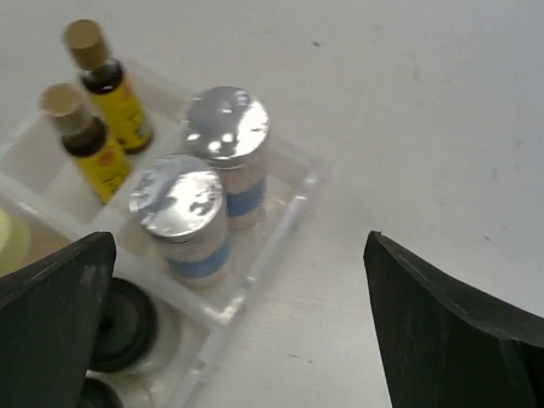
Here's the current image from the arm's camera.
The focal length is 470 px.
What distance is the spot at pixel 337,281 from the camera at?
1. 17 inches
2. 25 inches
1. 17 inches

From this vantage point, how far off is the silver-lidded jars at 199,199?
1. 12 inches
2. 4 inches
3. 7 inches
1. 12 inches

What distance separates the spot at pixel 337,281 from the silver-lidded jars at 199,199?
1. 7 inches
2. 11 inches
1. 7 inches

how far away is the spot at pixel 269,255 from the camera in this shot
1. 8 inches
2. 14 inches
2. 14 inches

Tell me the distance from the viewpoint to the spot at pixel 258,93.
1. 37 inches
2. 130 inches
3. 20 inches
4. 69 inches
3. 20 inches

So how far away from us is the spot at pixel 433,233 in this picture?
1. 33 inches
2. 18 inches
2. 18 inches

